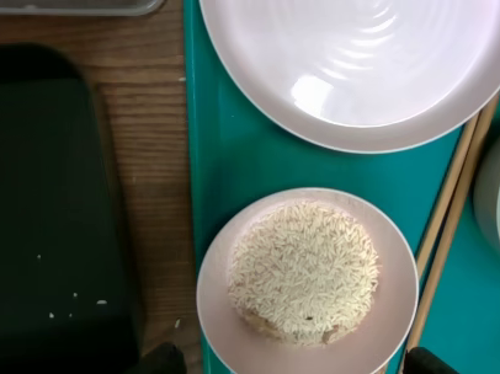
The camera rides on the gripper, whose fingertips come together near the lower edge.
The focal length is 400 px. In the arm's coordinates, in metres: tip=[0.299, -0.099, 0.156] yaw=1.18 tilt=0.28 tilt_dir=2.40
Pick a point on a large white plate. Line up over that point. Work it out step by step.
Large white plate: pixel (370, 73)
Spot straight below the gripper: (269, 231)
Error right in the picture ≈ 0.059 m
Error up in the picture ≈ 0.093 m
Picture right, in the arm's axes = (cos(yaw), sin(yaw)) = (cos(1.18), sin(1.18)) = (0.381, 0.925)
Picture up, in the arm's axes = (-sin(yaw), cos(yaw)) = (-0.925, 0.381)
Move = error right × picture right + error up × picture up = 0.059 × (0.381, 0.925) + 0.093 × (-0.925, 0.381) = (-0.064, 0.090) m
Target = tip + move = (0.299, -0.099) + (-0.064, 0.090) = (0.235, -0.009) m
Distance to move = √((-0.064)² + 0.090²) = 0.110 m
Lined up before moving (within 0.02 m)? 0.110 ≥ 0.02, so no
